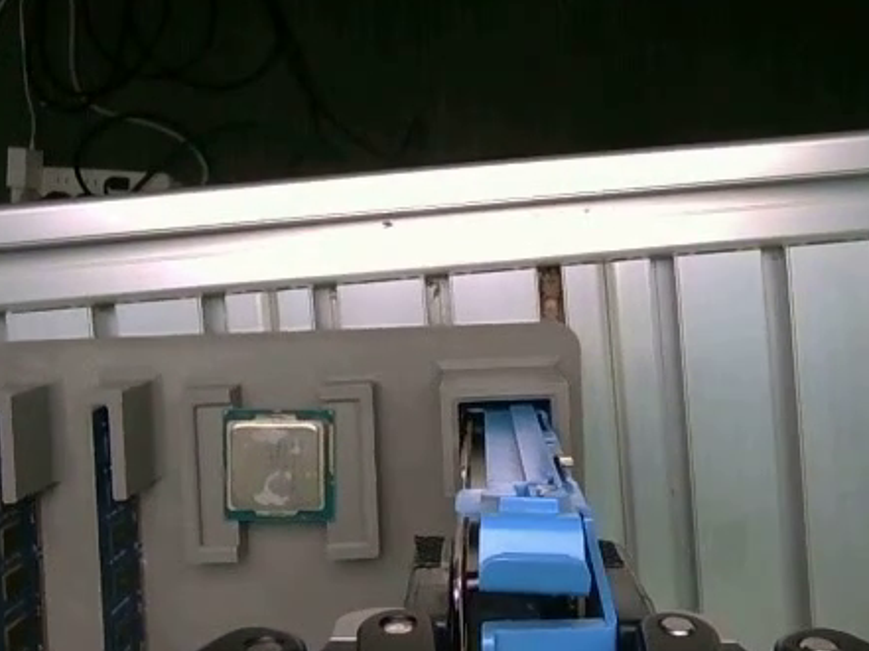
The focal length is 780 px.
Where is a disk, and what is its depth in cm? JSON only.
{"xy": [536, 565], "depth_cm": 12.2}
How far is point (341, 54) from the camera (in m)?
1.112
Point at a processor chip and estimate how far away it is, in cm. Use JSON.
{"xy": [278, 464], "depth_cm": 26.0}
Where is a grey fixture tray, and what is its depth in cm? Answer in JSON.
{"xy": [379, 369], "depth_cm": 27.2}
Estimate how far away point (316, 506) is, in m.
0.261
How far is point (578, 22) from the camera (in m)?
1.112
